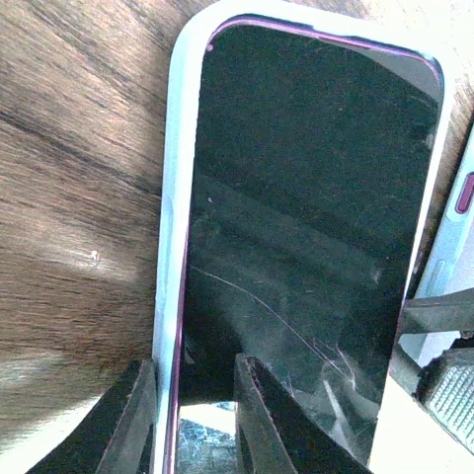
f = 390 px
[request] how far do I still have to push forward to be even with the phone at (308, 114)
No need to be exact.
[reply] 2 centimetres.
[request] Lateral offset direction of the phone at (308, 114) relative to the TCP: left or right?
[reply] Right.
